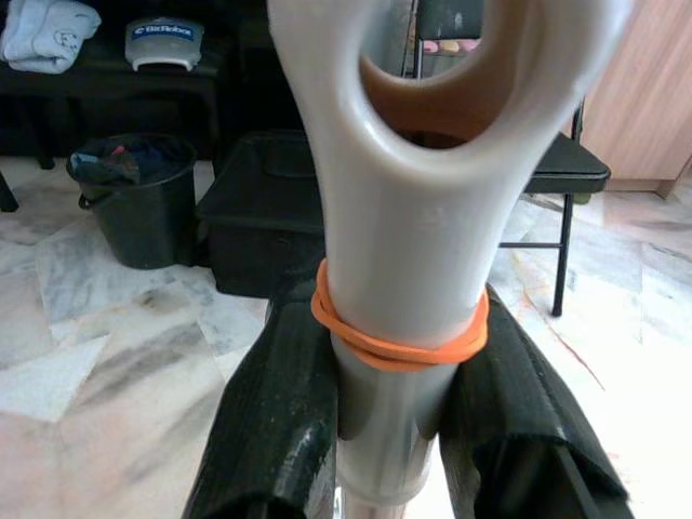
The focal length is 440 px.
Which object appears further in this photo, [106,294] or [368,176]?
[106,294]

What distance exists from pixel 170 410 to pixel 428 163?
0.948 metres

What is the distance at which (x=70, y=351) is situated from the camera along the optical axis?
96.0 cm

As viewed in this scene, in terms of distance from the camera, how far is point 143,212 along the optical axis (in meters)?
1.049

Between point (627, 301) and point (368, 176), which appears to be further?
point (627, 301)

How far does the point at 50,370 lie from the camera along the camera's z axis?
3.039 feet

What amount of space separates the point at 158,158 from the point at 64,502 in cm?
74.7

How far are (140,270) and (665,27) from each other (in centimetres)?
165.3

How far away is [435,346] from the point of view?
0.200 feet

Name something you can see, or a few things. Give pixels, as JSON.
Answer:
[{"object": "cream plastic broom handle", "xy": [395, 271]}]

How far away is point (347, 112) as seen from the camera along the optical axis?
6.6 centimetres

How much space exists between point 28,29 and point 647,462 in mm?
1626

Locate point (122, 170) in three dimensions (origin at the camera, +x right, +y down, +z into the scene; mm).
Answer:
(-528, -202, 1022)

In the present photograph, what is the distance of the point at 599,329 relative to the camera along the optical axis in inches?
44.77

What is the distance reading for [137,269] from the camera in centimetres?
116.7

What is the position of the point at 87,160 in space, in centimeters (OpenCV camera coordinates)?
(-62.6, -23.1, 104.8)

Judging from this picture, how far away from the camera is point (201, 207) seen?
3.280 ft

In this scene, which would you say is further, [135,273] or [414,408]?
[135,273]
